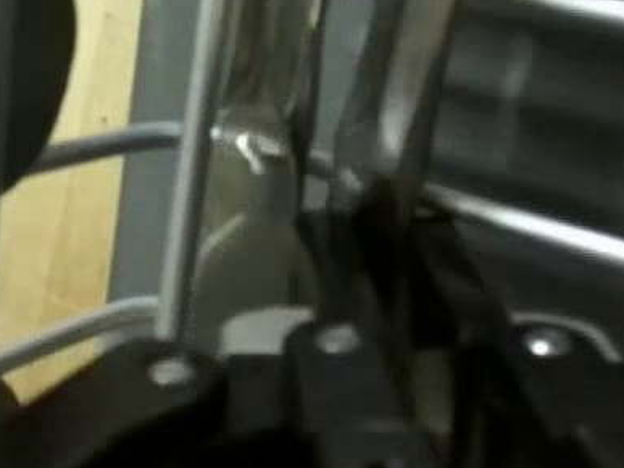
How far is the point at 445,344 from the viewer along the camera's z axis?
146 millimetres

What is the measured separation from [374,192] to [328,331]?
4.3 cm

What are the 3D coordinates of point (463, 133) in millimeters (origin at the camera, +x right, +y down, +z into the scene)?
(24, -16, 195)

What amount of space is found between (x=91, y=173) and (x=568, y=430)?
170mm

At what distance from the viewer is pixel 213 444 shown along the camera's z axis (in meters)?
0.120

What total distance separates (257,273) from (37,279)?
120mm

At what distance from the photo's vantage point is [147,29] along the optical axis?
224 millimetres

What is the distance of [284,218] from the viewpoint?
17.0cm

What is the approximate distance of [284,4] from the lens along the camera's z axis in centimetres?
16.3

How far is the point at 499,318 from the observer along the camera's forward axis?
14.0cm

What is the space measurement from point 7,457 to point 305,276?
0.063 m

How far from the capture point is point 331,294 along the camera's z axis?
14.6cm

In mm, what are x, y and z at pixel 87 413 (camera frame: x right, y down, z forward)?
(-21, 17, 112)

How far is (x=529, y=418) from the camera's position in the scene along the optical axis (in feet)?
0.395

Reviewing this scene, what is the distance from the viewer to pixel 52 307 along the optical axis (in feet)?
0.912

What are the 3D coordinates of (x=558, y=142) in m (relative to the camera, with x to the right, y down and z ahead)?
(0.037, -0.014, 0.189)

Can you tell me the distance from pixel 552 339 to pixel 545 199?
61 millimetres
